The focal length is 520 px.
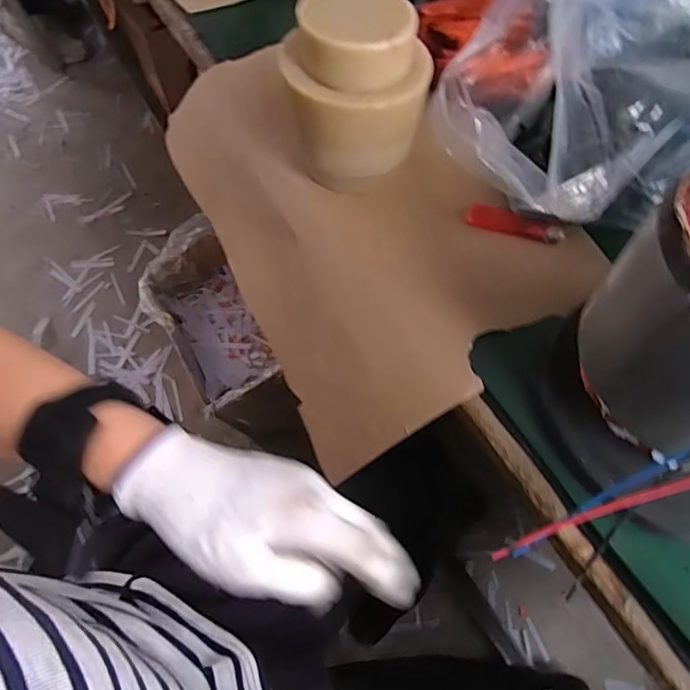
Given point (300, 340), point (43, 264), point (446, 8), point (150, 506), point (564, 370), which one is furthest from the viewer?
point (43, 264)

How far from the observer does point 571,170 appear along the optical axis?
412 millimetres

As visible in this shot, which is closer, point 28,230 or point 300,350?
point 300,350

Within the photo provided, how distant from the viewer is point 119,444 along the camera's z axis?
0.260 meters

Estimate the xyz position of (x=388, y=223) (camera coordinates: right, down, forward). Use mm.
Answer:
(39, -106, 470)

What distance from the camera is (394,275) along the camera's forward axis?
17.96 inches

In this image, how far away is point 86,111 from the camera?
1900mm

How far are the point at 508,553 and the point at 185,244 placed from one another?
0.987m

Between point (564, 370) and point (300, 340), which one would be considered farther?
point (300, 340)

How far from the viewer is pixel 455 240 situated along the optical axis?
1.518ft

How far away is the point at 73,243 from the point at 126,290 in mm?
233

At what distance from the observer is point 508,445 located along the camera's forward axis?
0.359 metres

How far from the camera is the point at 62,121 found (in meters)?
1.871

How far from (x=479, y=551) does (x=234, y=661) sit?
809 millimetres

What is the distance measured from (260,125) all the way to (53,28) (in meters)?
2.004

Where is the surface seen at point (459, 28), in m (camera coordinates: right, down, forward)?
(0.127, -0.344, 0.602)

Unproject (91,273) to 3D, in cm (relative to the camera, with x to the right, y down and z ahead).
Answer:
(-69.5, -18.9, 148.0)

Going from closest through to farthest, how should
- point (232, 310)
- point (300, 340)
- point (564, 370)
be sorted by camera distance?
1. point (564, 370)
2. point (300, 340)
3. point (232, 310)

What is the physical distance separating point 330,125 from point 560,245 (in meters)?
0.217

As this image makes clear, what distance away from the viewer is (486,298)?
43.3cm

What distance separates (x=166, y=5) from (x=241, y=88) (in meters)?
0.199

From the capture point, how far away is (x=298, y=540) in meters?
0.248
